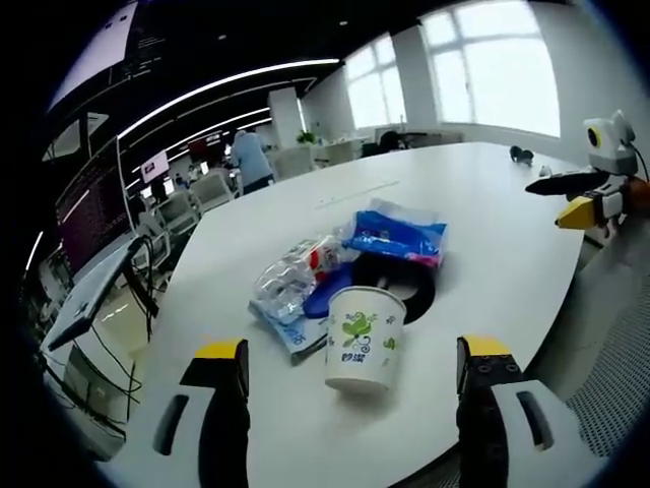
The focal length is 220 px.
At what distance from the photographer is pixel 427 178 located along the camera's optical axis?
661mm

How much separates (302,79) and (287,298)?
6140 mm

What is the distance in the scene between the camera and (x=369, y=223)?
0.30 meters

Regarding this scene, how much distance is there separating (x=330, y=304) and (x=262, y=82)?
226.42 inches

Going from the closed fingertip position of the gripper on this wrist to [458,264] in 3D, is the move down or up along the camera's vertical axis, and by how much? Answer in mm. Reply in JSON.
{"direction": "up", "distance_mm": 29}

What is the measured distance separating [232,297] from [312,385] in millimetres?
217

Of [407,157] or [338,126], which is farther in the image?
[338,126]

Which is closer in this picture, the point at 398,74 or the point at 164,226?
the point at 164,226

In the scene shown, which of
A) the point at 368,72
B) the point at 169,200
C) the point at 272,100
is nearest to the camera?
the point at 169,200

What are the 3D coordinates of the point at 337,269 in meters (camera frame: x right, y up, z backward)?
(-0.012, -0.027, -0.301)

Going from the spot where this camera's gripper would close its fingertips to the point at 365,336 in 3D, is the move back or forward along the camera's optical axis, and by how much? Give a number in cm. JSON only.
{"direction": "forward", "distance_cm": 3.0}

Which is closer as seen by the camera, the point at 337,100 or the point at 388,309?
the point at 388,309

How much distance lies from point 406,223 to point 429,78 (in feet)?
10.31

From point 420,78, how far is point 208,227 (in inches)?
127.02

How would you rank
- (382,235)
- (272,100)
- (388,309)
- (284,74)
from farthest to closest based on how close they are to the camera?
(272,100)
(284,74)
(382,235)
(388,309)

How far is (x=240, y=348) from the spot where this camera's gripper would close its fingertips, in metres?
0.06

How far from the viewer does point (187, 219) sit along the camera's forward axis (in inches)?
82.88

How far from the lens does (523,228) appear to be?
321mm

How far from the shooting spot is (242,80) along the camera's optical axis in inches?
126.89

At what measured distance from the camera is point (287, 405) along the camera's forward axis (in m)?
0.16

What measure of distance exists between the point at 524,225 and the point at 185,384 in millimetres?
522

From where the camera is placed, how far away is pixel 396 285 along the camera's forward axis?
27.4cm

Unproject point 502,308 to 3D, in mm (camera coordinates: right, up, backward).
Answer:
(185, -69, -200)

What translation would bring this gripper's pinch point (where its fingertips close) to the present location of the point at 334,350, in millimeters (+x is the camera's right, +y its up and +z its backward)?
(-6, -27, -30)

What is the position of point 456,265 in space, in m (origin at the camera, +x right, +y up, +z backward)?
(0.160, -0.023, -0.283)

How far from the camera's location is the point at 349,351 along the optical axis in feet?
0.48

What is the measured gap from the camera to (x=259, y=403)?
16.2 centimetres
